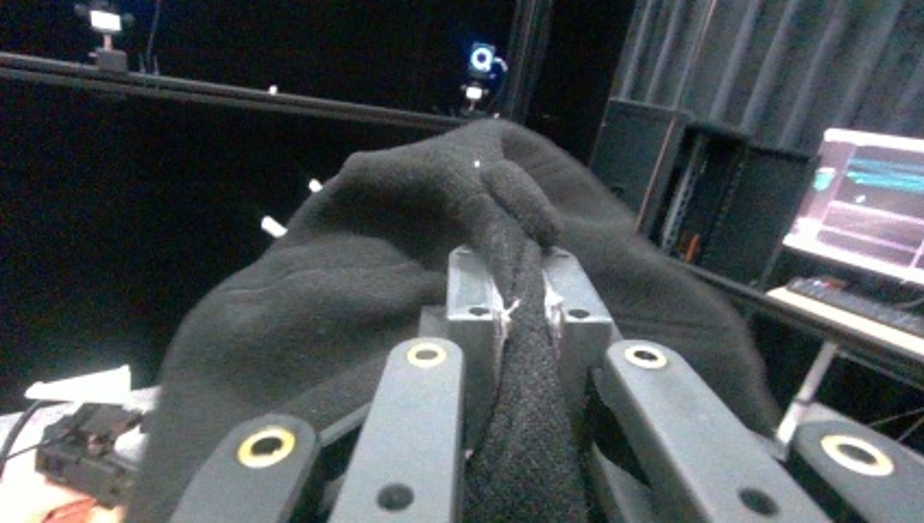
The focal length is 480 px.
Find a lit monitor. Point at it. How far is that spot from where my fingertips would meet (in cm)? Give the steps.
Where the fingertips would meet: pixel (498, 288), depth ≈ 11.2 cm
Lit monitor: pixel (872, 197), depth ≈ 129.4 cm
Forward = object depth - fingertip depth = 129.4 - 11.2 = 118.2 cm
Right of the fingertips ≈ 112.4 cm
Down from the fingertips ≈ -18.2 cm
Distance = sqrt(forward^2 + right^2 + down^2) = sqrt(118.2^2 + 112.4^2 + (-18.2)^2) = 164.1 cm
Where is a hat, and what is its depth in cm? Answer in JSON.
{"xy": [360, 327], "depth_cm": 11.3}
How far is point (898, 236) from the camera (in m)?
1.253
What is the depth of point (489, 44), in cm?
146.6
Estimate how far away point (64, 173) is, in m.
0.925
